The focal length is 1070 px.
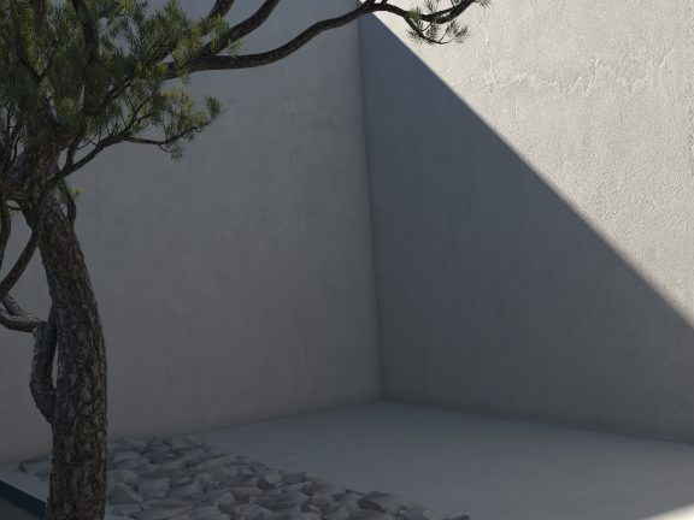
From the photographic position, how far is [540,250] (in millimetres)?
5956

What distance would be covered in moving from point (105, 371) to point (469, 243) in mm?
3642

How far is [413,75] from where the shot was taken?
268 inches

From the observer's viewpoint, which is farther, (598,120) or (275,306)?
(275,306)

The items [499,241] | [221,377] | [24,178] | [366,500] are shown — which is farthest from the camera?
[221,377]

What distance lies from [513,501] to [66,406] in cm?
202

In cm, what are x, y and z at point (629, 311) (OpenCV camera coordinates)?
(146, 26, 545)

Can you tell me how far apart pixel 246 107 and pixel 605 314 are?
8.68 ft

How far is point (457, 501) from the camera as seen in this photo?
4.36 m

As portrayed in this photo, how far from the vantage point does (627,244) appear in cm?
543

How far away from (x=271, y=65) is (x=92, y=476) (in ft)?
14.1

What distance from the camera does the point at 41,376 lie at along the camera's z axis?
3143mm

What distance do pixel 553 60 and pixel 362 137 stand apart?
1820 millimetres

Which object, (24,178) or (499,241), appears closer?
(24,178)

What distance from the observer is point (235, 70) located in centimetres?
675

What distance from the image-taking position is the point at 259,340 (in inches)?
267

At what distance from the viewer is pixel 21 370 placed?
595 cm

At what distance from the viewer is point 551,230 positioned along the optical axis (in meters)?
5.88

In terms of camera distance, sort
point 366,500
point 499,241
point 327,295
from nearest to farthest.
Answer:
point 366,500 < point 499,241 < point 327,295

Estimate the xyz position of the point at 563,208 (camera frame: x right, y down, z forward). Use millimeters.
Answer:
(1182, -280, 5792)

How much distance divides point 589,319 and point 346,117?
93.8 inches

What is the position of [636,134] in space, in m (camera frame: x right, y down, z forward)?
(1.46, -0.63, 5.34)
